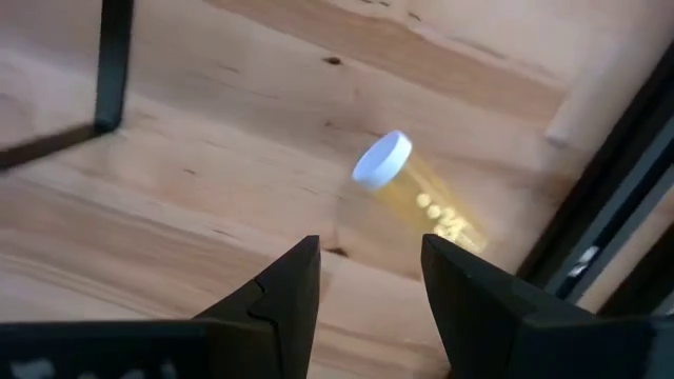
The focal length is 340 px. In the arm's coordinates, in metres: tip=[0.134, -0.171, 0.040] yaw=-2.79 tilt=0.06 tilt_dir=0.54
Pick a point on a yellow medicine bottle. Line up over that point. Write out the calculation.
Yellow medicine bottle: at (417, 196)
Where the gripper would land: (372, 188)
Offset right in the picture ≈ 0.021 m
Offset up in the picture ≈ -0.003 m
Picture right, in the arm's axes = (cos(yaw), sin(yaw)) = (cos(-2.79), sin(-2.79)) = (-0.939, -0.344)
Picture up, in the arm's axes = (-sin(yaw), cos(yaw)) = (0.344, -0.939)
Move = offset right × picture right + offset up × picture up = 0.021 × (-0.939, -0.344) + (-0.003) × (0.344, -0.939) = (-0.021, -0.004) m
New position = tip + move = (0.134, -0.171) + (-0.021, -0.004) = (0.113, -0.175) m
Distance to move = √((-0.021)² + (-0.004)²) = 0.021 m
Lined up to begin with (within 0.02 m)? 0.021 ≥ 0.02, so no
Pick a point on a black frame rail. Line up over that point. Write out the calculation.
Black frame rail: at (611, 179)
Where the gripper would land: (372, 188)
Offset right in the picture ≈ 0.100 m
Offset up in the picture ≈ 0.010 m
Picture right, in the arm's axes = (cos(yaw), sin(yaw)) = (cos(-2.79), sin(-2.79)) = (-0.939, -0.344)
Picture up, in the arm's axes = (-sin(yaw), cos(yaw)) = (0.344, -0.939)
Move = offset right × picture right + offset up × picture up = 0.100 × (-0.939, -0.344) + 0.010 × (0.344, -0.939) = (-0.090, -0.044) m
New position = tip + move = (0.134, -0.171) + (-0.090, -0.044) = (0.044, -0.215) m
Distance to move = √((-0.090)² + (-0.044)²) = 0.100 m
Lined up to begin with (within 0.02 m)? 0.100 ≥ 0.02, so no
